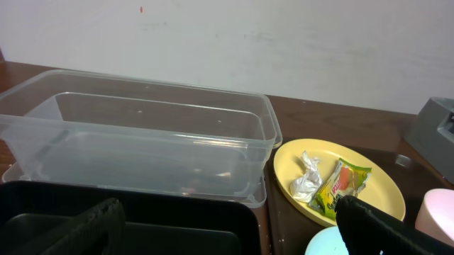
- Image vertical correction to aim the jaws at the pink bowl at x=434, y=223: down
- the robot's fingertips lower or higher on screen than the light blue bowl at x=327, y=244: higher
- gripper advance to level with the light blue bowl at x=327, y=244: 0.082 metres
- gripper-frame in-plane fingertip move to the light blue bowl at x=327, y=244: right by 0.098 metres; down by 0.130 metres
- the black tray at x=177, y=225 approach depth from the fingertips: 0.113 metres
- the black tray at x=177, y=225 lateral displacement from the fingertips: left by 0.057 metres
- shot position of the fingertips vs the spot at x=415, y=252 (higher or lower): higher
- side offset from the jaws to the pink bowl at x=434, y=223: right by 0.235 metres
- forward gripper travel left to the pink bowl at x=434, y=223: 0.116 metres
